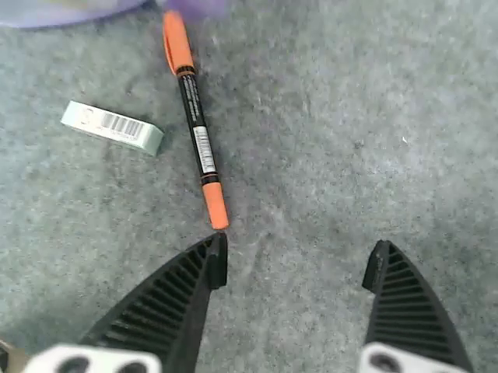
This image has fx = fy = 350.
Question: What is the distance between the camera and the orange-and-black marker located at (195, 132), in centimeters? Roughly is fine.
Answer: Roughly 21 cm.

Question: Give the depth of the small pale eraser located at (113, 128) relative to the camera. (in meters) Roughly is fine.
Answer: 0.21 m.

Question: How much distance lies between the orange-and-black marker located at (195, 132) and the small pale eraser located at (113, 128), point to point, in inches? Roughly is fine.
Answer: Just about 2 in.

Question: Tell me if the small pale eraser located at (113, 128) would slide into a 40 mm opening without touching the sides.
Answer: Yes.

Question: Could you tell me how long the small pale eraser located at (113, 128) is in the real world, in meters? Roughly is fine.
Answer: Around 0.06 m long.

